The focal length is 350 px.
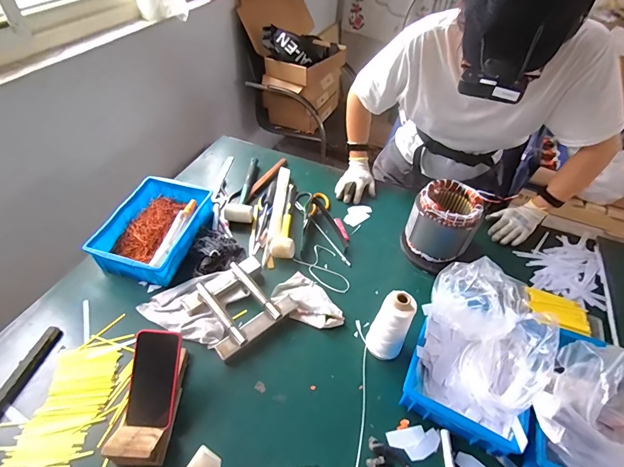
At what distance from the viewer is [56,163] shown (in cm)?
122.0

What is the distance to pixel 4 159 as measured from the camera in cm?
104.5

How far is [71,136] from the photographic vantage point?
1228 millimetres

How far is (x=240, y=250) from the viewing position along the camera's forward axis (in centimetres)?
87.4

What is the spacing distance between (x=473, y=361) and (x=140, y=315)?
2.269 feet

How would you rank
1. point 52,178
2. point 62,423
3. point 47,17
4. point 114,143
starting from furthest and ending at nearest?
point 114,143 > point 52,178 > point 47,17 > point 62,423

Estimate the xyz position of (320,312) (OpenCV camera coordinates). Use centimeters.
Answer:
(1.9, 17.6, 78.6)

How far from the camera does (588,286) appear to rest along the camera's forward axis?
0.89 meters

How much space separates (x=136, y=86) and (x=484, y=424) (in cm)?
155.0

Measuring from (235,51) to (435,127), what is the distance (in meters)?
1.15

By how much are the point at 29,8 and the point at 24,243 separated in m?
0.78

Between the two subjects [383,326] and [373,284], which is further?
[373,284]

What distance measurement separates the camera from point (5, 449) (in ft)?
1.87

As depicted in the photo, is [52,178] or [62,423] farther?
[52,178]

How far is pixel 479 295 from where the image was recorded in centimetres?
68.6

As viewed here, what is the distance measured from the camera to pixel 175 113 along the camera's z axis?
161.5 centimetres

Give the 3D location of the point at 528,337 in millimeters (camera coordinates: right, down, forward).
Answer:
(416, 201, 698)

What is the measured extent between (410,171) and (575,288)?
1.751ft

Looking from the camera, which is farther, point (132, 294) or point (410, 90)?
point (410, 90)

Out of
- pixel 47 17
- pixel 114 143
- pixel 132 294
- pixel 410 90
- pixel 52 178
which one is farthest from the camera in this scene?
pixel 114 143

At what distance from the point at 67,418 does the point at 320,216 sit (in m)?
0.71

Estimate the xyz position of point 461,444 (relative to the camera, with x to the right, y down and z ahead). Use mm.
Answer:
(266, 377, 639)

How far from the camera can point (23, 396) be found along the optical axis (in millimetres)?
631
